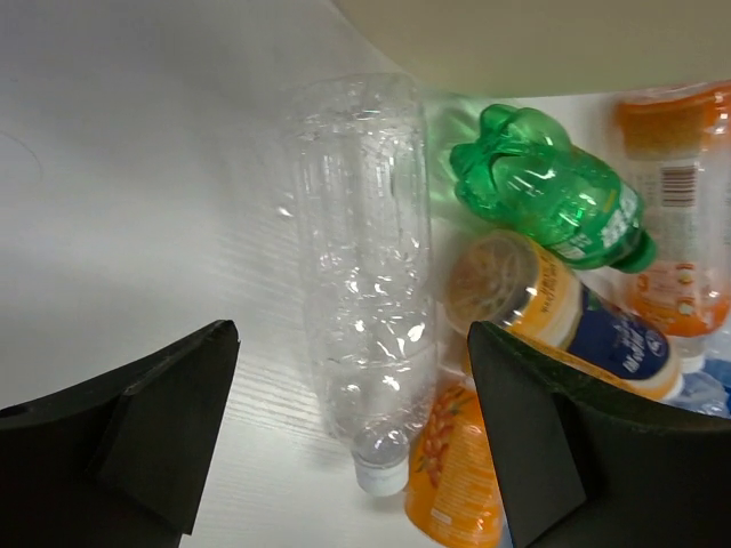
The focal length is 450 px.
[request] Hooking the orange bottle located at [674, 134] and towing it rightward across the picture would take it which way, away from the centre or toward the centre?
[reply] away from the centre
[request] In the horizontal range covered by the orange bottle located at [674, 134] and the green bottle located at [527, 179], is the green bottle located at [527, 179] at the right or left end?
[reply] left
[request] Does the green bottle located at [527, 179] come before or after the image centre in a left-to-right scan?
[reply] after
